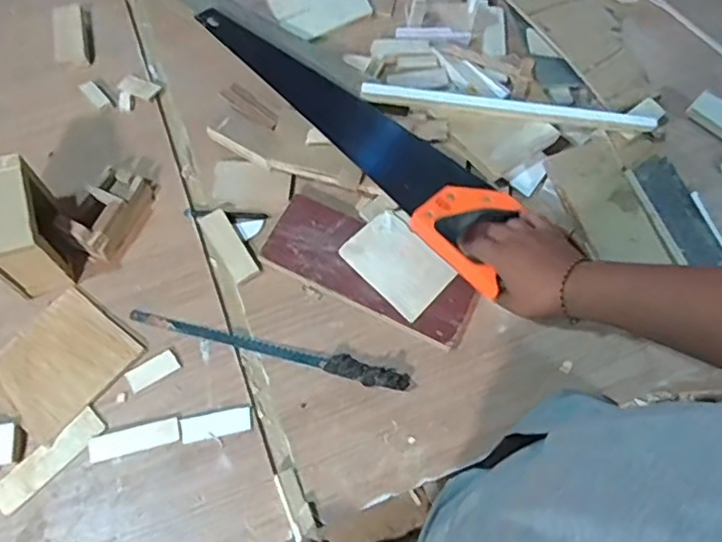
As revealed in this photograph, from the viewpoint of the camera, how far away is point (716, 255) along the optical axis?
70.7cm

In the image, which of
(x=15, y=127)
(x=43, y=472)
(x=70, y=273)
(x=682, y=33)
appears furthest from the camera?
(x=682, y=33)

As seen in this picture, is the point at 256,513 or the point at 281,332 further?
the point at 281,332

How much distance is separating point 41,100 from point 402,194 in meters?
0.496

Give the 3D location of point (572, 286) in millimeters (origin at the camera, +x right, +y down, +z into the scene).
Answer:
(190, 14, 543)

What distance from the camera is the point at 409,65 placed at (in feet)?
2.625

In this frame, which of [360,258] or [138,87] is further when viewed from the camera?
[138,87]

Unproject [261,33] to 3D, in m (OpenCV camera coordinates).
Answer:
(-0.130, -0.308, 0.771)

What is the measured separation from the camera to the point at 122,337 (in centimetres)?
65.2

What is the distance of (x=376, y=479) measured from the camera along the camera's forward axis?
0.609 meters

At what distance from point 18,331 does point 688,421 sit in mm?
647

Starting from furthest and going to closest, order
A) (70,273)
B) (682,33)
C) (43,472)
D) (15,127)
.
(682,33), (15,127), (70,273), (43,472)

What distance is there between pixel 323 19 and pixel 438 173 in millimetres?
298

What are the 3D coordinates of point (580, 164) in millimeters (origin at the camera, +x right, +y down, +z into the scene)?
(257, -125, 706)

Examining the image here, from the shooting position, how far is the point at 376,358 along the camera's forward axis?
0.658 meters

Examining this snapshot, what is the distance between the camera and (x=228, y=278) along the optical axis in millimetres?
694

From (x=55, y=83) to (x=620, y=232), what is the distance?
740mm

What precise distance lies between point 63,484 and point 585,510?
51.2 cm

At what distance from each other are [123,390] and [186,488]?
0.124 m

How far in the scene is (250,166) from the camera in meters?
0.729

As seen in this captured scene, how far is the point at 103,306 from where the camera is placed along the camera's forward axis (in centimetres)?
66.7

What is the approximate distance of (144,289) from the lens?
679 mm

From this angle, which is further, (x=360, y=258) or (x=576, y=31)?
(x=576, y=31)
